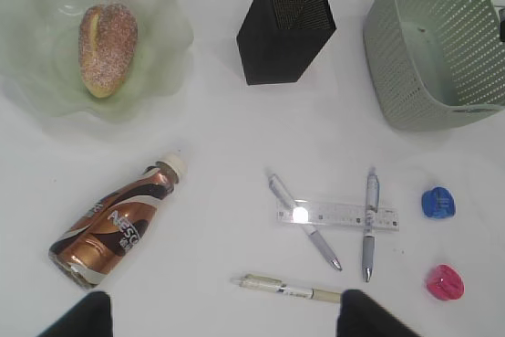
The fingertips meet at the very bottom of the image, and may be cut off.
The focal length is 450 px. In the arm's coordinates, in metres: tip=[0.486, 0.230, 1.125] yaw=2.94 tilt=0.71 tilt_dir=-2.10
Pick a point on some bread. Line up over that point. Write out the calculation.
Bread: at (108, 29)
Going straight down, the gripper lands at: (127, 335)
Gap right in the image: about -0.043 m
Gap up in the image: about 0.310 m
Image right, in the arm's axes = (cos(yaw), sin(yaw)) = (cos(2.94), sin(2.94)) = (-0.980, 0.200)
Image up, in the arm's axes = (-sin(yaw), cos(yaw)) = (-0.200, -0.980)
Move = gap right * image right + gap up * image up = -0.043 * (-0.980, 0.200) + 0.310 * (-0.200, -0.980) = (-0.020, -0.312) m
Goal = tip + move = (0.486, 0.230) + (-0.020, -0.312) = (0.466, -0.082) m
Length of the move = sqrt((-0.020)^2 + (-0.312)^2) = 0.313 m
Lined up to begin with (within 0.02 m)? 0.313 >= 0.02, so no
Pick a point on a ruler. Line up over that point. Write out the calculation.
Ruler: at (317, 214)
Going straight down, the gripper lands at: (127, 335)
Gap right in the image: about 0.218 m
Gap up in the image: about 0.142 m
Image right, in the arm's axes = (cos(yaw), sin(yaw)) = (cos(2.94), sin(2.94)) = (-0.980, 0.200)
Image up, in the arm's axes = (-sin(yaw), cos(yaw)) = (-0.200, -0.980)
Move = gap right * image right + gap up * image up = 0.218 * (-0.980, 0.200) + 0.142 * (-0.200, -0.980) = (-0.242, -0.096) m
Goal = tip + move = (0.486, 0.230) + (-0.242, -0.096) = (0.244, 0.134) m
Length of the move = sqrt((-0.242)^2 + (-0.096)^2) = 0.260 m
Lined up to begin with (within 0.02 m)? 0.260 >= 0.02, so no
